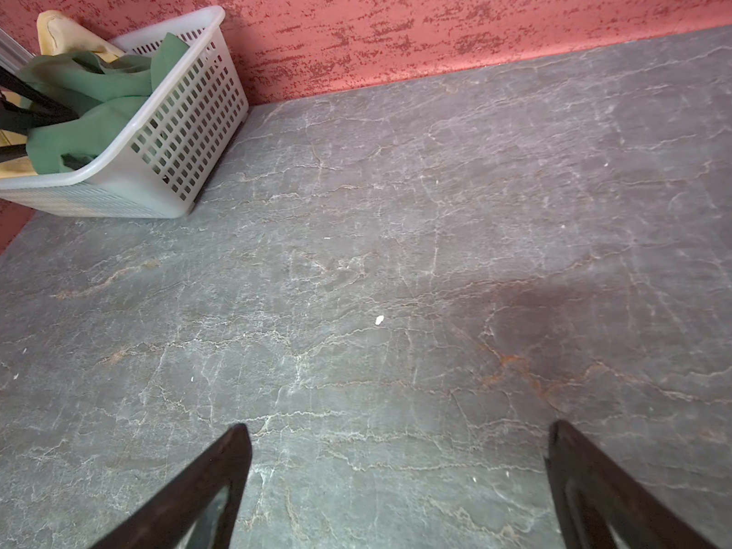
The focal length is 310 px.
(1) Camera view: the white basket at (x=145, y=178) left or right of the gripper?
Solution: left
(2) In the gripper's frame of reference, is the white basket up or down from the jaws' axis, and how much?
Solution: 27 millimeters up
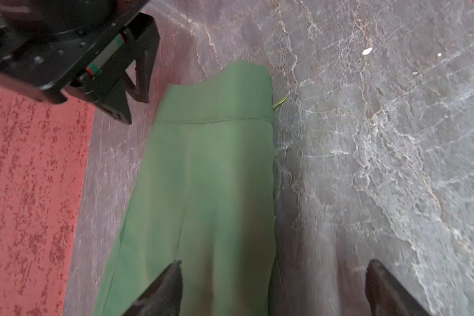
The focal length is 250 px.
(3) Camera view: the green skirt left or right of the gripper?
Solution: left
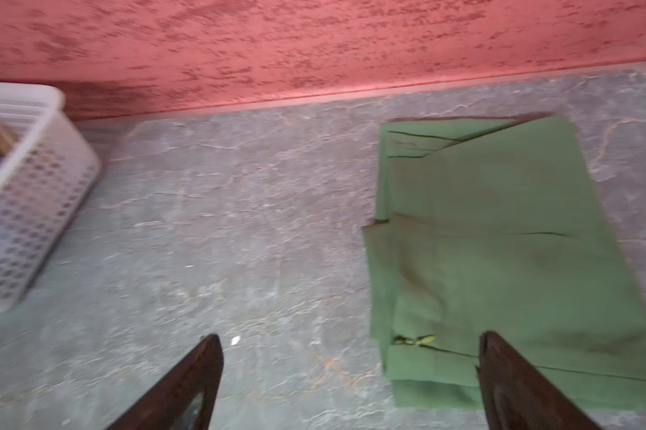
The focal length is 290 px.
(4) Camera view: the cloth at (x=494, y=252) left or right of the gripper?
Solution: right
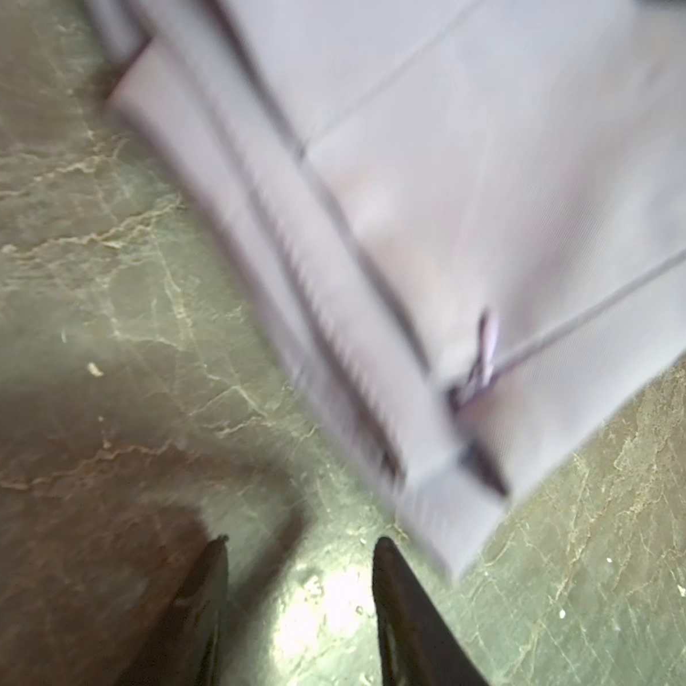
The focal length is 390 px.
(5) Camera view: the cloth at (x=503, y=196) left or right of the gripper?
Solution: right
